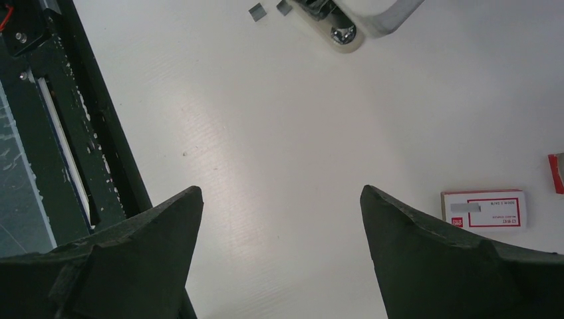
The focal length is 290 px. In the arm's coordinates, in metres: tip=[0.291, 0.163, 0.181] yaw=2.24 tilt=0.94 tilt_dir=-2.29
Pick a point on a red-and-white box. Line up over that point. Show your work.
Red-and-white box: pixel (480, 211)
Going straight down, the gripper lands at: (321, 179)
Error right in the picture ~ 0.153 m
Error up in the picture ~ -0.029 m
Picture right, in the arm's axes = (cos(yaw), sin(yaw)) = (cos(2.24), sin(2.24)) = (-0.620, 0.784)
Picture up, in the arm's axes = (-sin(yaw), cos(yaw)) = (-0.784, -0.620)
Move = error right * picture right + error up * picture up = 0.153 * (-0.620, 0.784) + (-0.029) * (-0.784, -0.620) = (-0.072, 0.138) m
Target = tip + move = (0.291, 0.163) + (-0.072, 0.138) = (0.219, 0.301) m
Length of the move = sqrt((-0.072)**2 + 0.138**2) = 0.156 m
Lined up already (within 0.02 m)? 0.156 >= 0.02, so no
